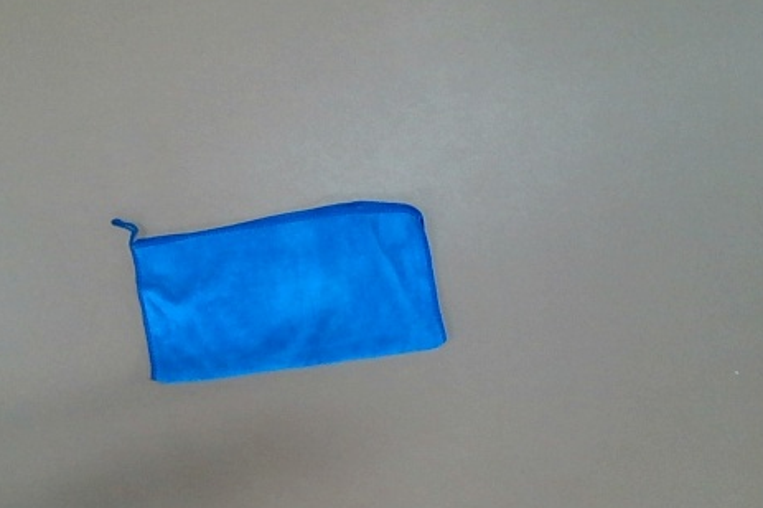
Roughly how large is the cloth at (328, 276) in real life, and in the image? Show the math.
Actual size ≈ 29.0 cm
Endpoints: (140, 302), (431, 263)
Apparent size = √((431 - 140)² + (302 - 263)²) = 294 px
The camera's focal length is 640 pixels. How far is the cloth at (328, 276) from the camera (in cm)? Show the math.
Distance from the camera = focal length · actual size / apparent size = 640 · 29.0 / 294 = 63.1 cm
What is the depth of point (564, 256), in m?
0.621
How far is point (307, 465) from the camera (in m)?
0.656
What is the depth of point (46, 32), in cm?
60.6
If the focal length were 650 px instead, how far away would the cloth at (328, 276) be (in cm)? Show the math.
Distance from the camera = focal length · actual size / apparent size = 650 · 29.0 / 294 = 64.1 cm
